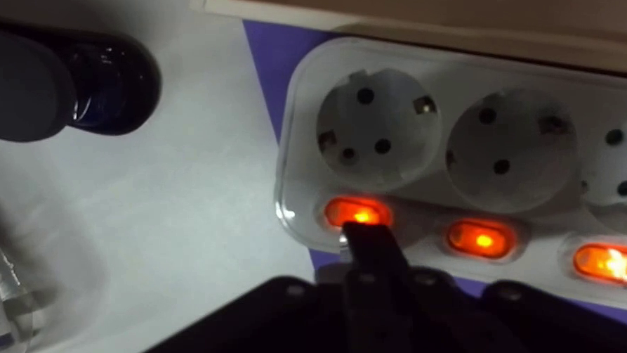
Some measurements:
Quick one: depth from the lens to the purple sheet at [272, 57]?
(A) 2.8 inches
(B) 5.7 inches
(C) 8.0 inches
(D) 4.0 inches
(C)
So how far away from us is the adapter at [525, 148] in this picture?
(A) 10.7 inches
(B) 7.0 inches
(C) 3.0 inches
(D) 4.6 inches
(B)
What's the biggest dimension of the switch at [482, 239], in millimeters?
23 millimeters
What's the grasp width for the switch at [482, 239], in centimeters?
1.3 centimeters
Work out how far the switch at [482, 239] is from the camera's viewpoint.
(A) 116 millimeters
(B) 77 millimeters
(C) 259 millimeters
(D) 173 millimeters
(D)
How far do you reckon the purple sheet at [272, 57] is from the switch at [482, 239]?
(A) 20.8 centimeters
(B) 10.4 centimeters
(B)
